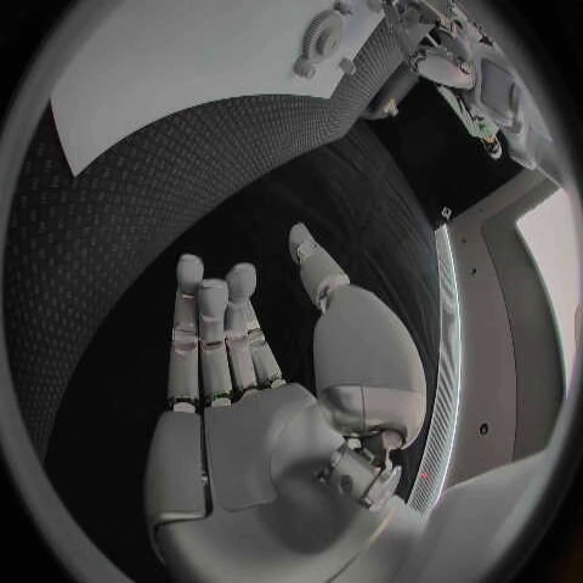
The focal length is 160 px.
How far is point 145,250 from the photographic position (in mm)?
151

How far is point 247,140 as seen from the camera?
0.186 meters

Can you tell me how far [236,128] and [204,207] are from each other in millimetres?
102

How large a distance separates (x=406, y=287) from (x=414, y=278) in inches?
9.17

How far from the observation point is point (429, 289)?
1275mm

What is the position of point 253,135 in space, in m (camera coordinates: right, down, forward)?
(-0.048, -0.174, 0.187)

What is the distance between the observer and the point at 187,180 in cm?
14.9

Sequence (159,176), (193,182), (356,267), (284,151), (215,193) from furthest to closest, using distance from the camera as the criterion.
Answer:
(356,267) > (284,151) > (215,193) > (193,182) > (159,176)

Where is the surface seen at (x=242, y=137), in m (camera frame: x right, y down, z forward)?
(-0.059, -0.160, 0.174)

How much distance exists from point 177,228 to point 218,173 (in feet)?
0.266

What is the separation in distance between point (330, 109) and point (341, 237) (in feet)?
1.878

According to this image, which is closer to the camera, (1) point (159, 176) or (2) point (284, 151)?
(1) point (159, 176)

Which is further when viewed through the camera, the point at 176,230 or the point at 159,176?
the point at 176,230

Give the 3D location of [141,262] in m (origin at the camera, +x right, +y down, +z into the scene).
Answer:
(-0.180, -0.028, 0.154)

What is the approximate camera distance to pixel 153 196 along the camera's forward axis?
0.393 ft

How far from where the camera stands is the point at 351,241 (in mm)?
850

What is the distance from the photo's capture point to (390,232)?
3.620ft

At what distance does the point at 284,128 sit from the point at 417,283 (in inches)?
57.25

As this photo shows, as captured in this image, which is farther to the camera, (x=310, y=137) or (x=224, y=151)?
(x=310, y=137)

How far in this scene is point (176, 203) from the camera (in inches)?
6.19

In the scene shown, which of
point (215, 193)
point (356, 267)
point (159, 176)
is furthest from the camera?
point (356, 267)

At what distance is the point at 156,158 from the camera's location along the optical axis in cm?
9.7

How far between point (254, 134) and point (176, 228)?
149mm
